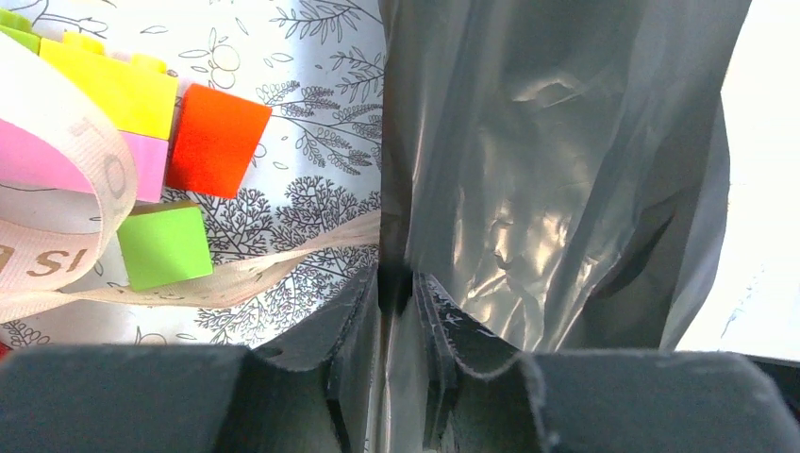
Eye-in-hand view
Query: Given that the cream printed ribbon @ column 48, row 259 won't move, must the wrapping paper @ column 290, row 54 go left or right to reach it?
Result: left
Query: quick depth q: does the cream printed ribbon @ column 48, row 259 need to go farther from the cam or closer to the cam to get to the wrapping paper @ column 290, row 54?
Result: farther
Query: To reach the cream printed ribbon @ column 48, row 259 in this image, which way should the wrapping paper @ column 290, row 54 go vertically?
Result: down
